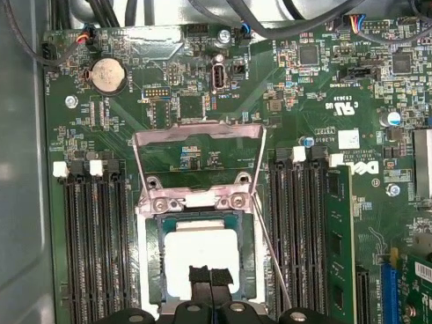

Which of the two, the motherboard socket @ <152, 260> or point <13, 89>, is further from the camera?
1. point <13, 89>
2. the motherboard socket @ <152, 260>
2

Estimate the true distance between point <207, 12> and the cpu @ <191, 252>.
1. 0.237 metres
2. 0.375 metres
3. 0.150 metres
3

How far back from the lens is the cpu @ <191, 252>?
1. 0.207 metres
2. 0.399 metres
1

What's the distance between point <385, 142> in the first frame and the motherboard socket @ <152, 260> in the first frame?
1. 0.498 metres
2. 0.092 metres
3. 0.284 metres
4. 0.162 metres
4

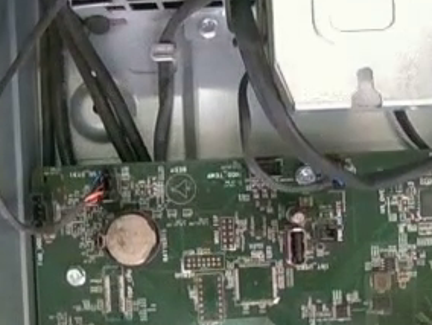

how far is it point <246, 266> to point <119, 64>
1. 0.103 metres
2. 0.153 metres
1

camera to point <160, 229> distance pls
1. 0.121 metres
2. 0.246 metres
2

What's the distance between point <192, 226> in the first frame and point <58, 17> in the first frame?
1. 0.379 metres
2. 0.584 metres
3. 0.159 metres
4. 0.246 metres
3

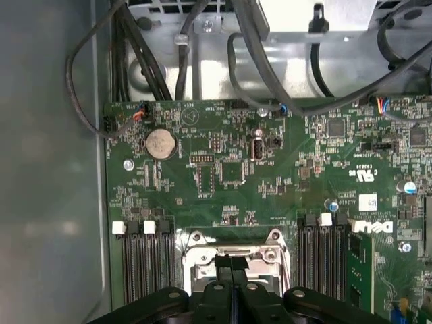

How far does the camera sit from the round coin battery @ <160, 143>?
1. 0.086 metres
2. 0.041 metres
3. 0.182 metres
3

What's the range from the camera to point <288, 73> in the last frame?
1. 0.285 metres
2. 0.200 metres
2

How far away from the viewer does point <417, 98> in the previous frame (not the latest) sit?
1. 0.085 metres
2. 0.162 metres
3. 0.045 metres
2

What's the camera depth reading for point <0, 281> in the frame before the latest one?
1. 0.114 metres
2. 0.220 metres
2

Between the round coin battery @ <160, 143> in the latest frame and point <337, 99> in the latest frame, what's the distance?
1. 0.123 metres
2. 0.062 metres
1

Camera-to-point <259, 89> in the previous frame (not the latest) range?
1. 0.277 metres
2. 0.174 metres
2

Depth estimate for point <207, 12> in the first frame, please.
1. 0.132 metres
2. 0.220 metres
2

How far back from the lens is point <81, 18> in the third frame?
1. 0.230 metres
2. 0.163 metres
2

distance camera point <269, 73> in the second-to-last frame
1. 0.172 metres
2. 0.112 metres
1

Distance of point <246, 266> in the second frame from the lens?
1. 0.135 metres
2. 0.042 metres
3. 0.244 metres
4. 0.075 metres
3

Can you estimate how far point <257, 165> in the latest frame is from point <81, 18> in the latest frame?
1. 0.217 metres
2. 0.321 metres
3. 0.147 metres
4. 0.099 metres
3

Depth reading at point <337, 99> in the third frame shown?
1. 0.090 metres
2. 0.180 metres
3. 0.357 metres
2

